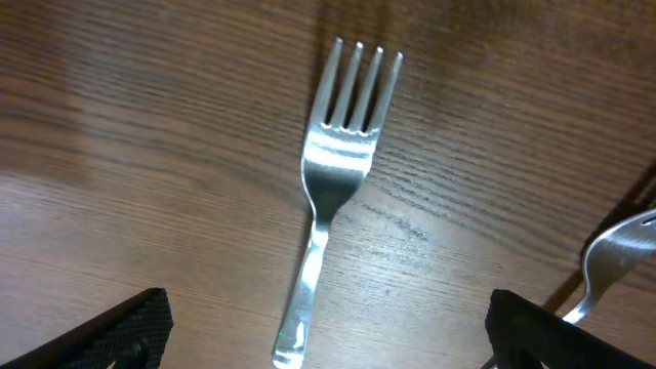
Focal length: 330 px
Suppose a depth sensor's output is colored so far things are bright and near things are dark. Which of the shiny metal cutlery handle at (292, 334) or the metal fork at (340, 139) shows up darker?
The metal fork.

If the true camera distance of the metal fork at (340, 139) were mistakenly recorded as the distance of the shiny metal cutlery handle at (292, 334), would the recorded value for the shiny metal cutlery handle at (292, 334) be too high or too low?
Too low.

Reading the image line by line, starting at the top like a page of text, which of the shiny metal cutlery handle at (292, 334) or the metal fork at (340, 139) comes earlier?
The metal fork.

